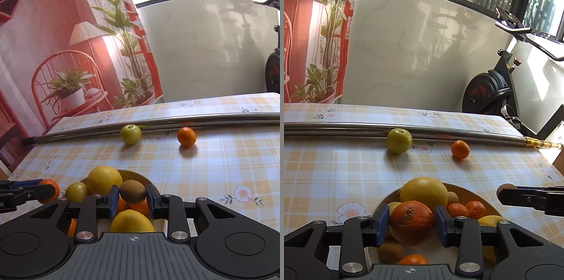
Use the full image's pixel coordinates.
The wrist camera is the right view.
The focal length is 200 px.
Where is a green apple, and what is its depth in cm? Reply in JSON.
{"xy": [399, 141], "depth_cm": 34.9}
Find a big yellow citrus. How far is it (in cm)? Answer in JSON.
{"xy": [424, 192], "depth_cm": 23.5}
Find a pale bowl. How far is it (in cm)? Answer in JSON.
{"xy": [470, 193], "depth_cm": 28.8}
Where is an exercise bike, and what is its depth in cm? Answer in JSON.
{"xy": [494, 93], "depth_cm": 114.4}
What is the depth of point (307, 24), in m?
0.62
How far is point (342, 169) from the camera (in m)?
0.31
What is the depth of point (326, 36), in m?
0.80
